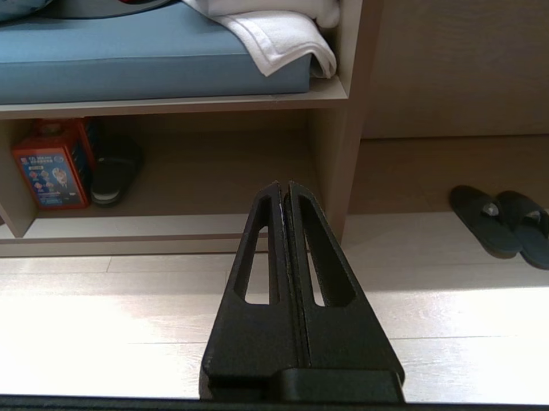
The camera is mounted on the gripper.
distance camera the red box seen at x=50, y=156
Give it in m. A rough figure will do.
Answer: 0.92 m
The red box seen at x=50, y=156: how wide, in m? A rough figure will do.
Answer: 0.16 m
